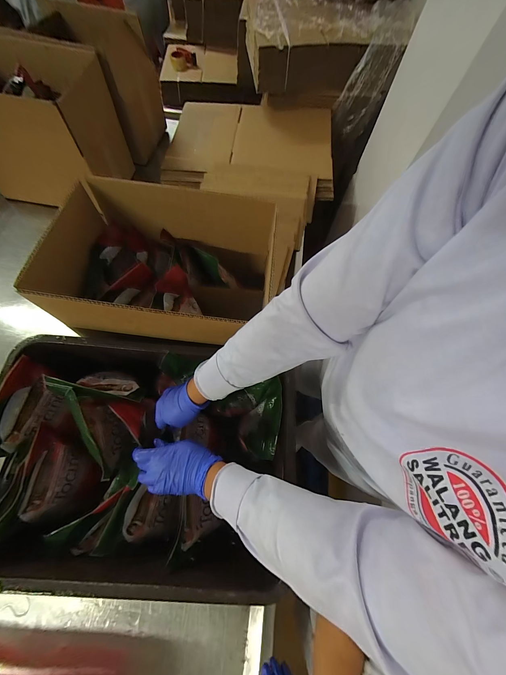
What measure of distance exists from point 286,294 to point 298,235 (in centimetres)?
67.2

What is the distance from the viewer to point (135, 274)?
518 mm

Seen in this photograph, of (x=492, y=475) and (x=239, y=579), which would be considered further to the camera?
(x=239, y=579)

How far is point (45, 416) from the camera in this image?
18.71 inches

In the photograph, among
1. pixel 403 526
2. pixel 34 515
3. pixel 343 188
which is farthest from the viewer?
pixel 343 188

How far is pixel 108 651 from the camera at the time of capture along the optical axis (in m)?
0.513

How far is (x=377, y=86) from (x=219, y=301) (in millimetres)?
1377

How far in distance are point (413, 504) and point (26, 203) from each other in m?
1.319

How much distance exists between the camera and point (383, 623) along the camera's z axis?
0.182 m

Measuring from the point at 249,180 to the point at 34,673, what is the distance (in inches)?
54.81

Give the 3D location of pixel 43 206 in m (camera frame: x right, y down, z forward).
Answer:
(-0.764, -0.478, 0.906)

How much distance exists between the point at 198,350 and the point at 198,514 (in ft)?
0.962

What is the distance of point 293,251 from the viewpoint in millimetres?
856

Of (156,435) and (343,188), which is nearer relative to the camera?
(156,435)

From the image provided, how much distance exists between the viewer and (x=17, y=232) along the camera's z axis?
0.873 meters

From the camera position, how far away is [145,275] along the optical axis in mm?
528

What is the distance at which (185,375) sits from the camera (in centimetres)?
52.1

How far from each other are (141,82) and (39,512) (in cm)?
124.8

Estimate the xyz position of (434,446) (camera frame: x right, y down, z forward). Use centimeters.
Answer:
(13.9, 8.3, 19.2)

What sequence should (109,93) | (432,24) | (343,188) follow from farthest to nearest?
(343,188) > (432,24) > (109,93)

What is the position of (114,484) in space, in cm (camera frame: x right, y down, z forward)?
(-24.3, 25.7, 43.7)

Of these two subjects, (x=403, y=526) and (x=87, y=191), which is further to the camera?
(x=87, y=191)

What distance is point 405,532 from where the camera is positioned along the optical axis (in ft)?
0.688
